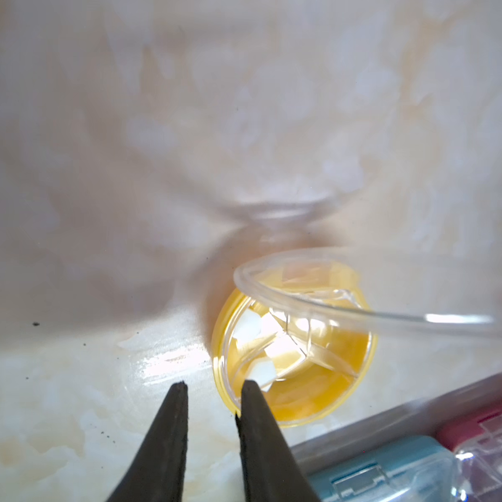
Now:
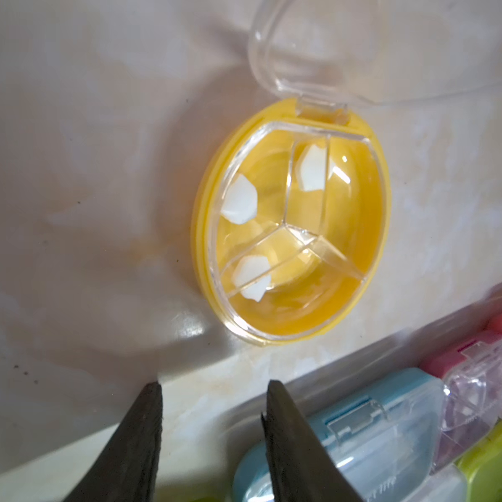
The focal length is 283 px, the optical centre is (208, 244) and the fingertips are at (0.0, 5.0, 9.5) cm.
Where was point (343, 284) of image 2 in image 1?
[341, 377]
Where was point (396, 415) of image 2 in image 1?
[399, 482]
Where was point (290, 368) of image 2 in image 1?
[301, 433]
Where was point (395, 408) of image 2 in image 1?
[398, 476]
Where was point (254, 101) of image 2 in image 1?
[258, 247]
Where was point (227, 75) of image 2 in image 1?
[236, 235]
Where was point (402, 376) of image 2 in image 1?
[411, 444]
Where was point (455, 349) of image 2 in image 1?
[476, 420]
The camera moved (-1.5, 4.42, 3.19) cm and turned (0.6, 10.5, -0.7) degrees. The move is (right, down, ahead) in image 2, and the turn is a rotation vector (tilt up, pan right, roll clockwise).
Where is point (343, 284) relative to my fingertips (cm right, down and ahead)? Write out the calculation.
In image 1: (341, 377)
Lens distortion: small, but non-square pixels can throw off triangulation
Estimated depth ≈ 10.4 cm
Right of the camera = (x − centre x) × depth ÷ focal length = (343 − 208) × 10.4 ÷ 283 = 5.0 cm
Down from the camera = (y − centre y) × depth ÷ focal length = (284 − 244) × 10.4 ÷ 283 = 1.5 cm
From the fingertips = (right, down, depth) − fingertips = (5.0, 1.5, 10.4) − (0.0, 5.0, 9.5) = (5.0, -3.5, 0.9) cm
Between the fingers? no
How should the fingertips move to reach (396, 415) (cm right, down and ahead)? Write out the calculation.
In image 1: (399, 482)
Lens distortion: small
Without the rotation = (399, 482) rotated by (-0.6, -10.5, 0.7) degrees = (330, 466)
Shift in x = 330 − 396 = -66 px
Pixels from centre = 330 − 208 = 122 px
Depth = (focal length × move right − pixels from centre × move ahead) ÷ shift = (283 × (-1.5) − 122 × 3.19) ÷ (-66) = (-424.5 − 389.18) ÷ (-66) = -813.68 ÷ (-66) = 12.3 cm
Right of the camera ≈ 8.2 cm
Down from the camera ≈ 7.0 cm
From the fingertips = (right, down, depth) − fingertips = (8.2, 7.0, 12.3) − (0.0, 5.0, 9.5) = (8.2, 2.0, 2.8) cm
Between the fingers? no
